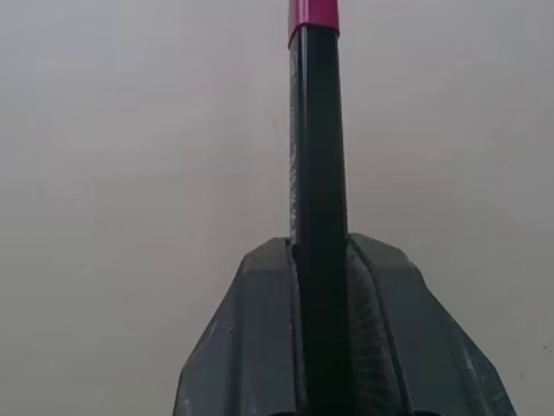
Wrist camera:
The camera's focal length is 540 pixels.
### Nearer to camera: the surface at column 230, row 339, or the marker located at column 318, row 185?
the surface at column 230, row 339

### How far back from the lens is the surface at column 279, row 249, in millimeters? Roughly is fine.
91 millimeters

### Looking at this photo, what's the depth of the surface at column 430, row 354, in millimeters? Roughly is fine.
65 millimeters

### Tell me how far it is between the surface at column 279, row 368 and the marker located at column 318, row 185. [millimeters] Roughly is fine.
39 millimeters

### From where this photo was taken, how far away is the surface at column 279, row 368, in millimeters? Roughly is fine.
63 millimeters

